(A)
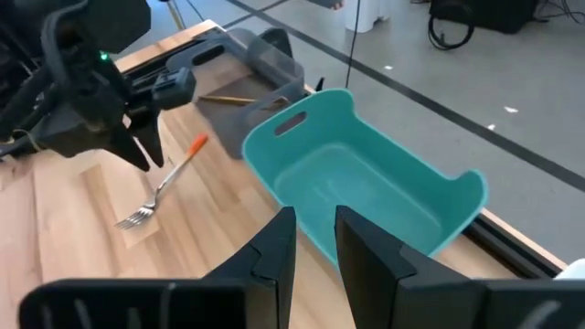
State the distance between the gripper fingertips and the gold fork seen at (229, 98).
41.0 centimeters
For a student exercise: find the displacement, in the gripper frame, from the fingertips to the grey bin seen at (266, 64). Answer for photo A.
Left: 5.1 centimeters, up: 4.1 centimeters, forward: 42.0 centimeters
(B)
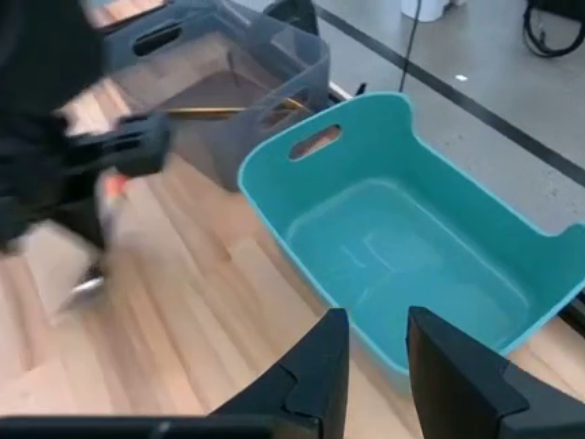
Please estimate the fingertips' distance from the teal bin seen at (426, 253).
23.1 centimeters
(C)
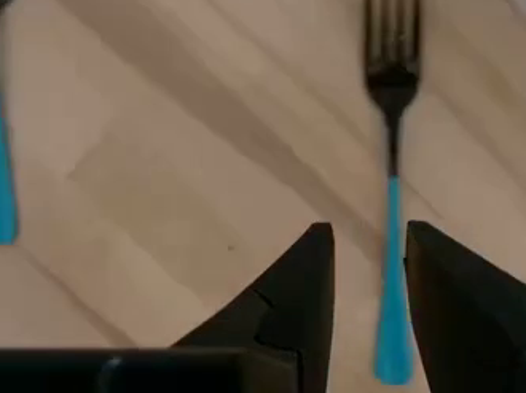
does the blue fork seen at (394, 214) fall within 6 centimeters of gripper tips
No
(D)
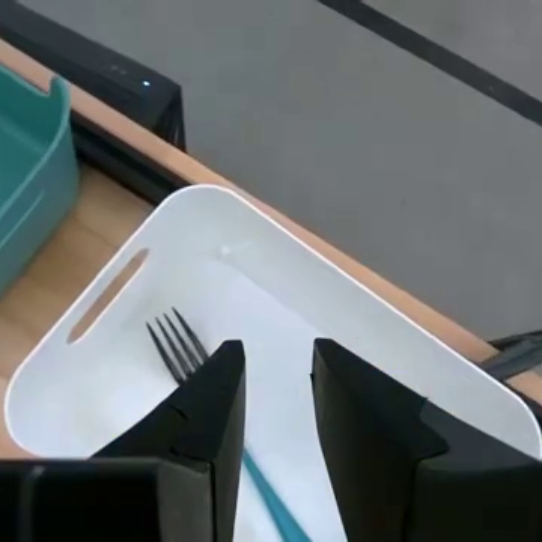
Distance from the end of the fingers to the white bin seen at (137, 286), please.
15.2 centimeters
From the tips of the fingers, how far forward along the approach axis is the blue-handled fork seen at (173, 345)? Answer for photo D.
14.5 centimeters
